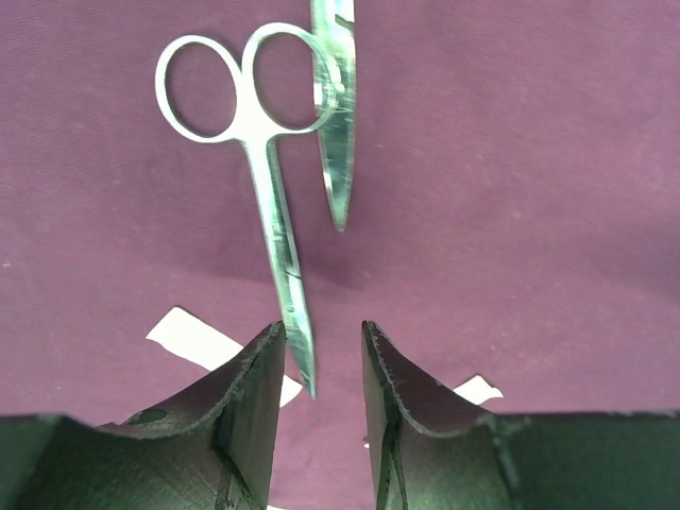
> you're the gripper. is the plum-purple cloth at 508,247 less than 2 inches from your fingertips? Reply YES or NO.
NO
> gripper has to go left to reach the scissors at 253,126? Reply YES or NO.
YES
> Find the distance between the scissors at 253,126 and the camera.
approximately 5.2 inches
